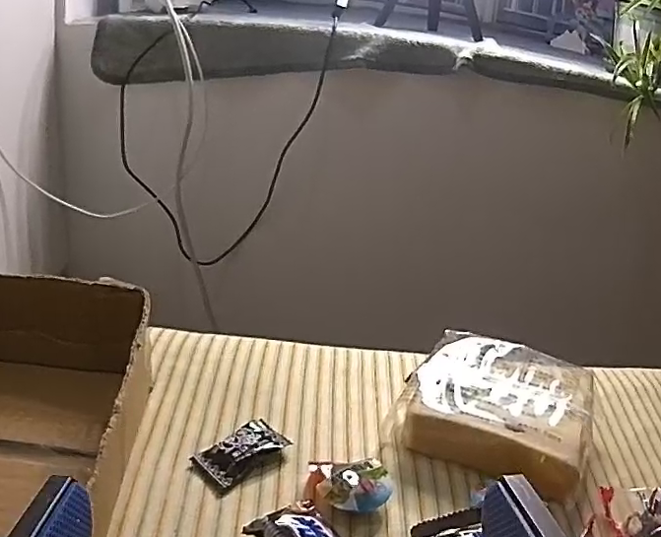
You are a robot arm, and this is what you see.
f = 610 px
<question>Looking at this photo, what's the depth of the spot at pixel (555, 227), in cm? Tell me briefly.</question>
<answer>74.4 cm or so.</answer>
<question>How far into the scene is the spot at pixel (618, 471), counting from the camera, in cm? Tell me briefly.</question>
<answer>Somewhere near 33.2 cm.</answer>
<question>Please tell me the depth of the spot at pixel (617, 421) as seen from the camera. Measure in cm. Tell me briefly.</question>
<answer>It's 37.4 cm away.</answer>
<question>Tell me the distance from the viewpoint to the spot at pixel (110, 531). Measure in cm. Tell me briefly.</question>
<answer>Somewhere near 25.6 cm.</answer>
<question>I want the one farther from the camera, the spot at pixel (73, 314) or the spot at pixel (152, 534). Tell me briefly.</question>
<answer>That would be the spot at pixel (73, 314).</answer>
